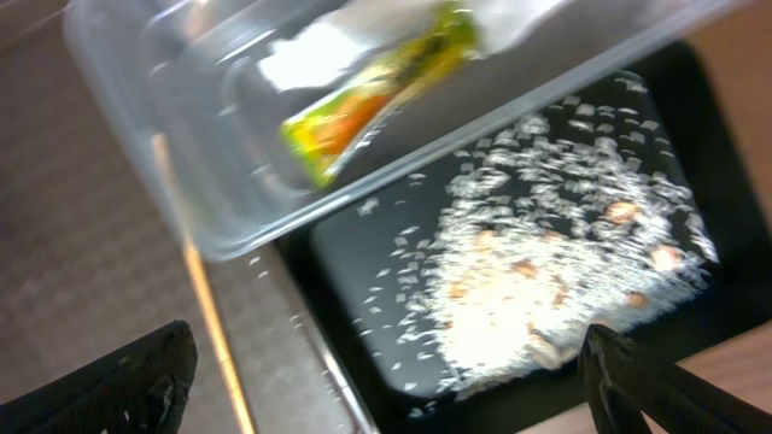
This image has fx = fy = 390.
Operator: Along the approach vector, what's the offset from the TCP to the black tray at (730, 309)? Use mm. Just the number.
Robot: 141
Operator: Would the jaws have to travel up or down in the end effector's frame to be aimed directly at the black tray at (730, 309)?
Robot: down
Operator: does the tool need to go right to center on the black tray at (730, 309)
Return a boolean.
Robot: True
